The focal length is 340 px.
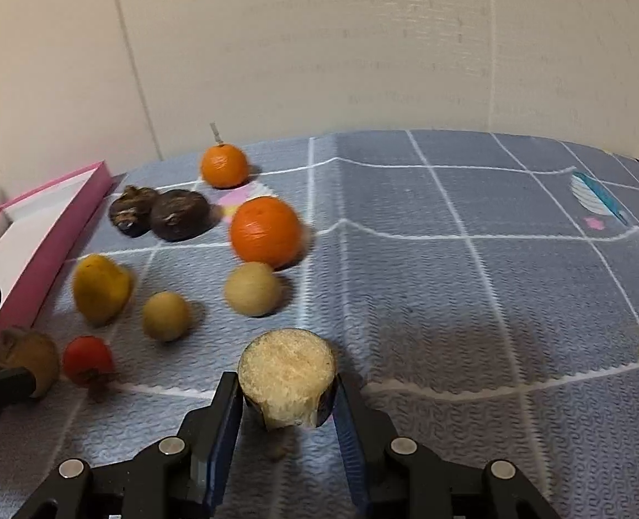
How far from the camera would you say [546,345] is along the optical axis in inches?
5.14

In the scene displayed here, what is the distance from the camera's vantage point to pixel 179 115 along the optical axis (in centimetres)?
33.4

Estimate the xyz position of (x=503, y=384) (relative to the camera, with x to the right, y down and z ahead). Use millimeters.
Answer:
(77, 49, 119)

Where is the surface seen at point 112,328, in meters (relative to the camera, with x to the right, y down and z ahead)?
(-0.113, 0.037, 0.159)

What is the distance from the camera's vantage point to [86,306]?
15.5cm

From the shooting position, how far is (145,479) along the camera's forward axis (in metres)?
0.056

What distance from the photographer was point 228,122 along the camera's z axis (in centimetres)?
34.4

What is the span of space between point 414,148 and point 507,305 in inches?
8.01

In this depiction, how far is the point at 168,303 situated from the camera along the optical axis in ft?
0.476

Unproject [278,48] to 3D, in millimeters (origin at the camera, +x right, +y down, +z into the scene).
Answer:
(-36, -215, 297)

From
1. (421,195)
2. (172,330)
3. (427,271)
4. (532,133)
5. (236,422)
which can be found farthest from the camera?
(532,133)

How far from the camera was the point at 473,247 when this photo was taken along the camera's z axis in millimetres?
189

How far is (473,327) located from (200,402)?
12.5cm

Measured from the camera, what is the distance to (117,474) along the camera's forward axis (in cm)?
6.0

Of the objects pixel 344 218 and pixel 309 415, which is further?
pixel 344 218

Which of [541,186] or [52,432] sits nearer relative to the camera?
[52,432]

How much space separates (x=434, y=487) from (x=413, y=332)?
8.9 cm

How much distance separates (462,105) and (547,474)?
0.361 m

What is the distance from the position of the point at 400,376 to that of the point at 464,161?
0.757 ft

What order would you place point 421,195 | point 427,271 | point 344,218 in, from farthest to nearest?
point 421,195
point 344,218
point 427,271

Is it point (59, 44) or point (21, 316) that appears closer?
point (21, 316)

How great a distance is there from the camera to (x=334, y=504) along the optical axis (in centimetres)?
9.1

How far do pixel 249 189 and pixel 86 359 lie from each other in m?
0.184
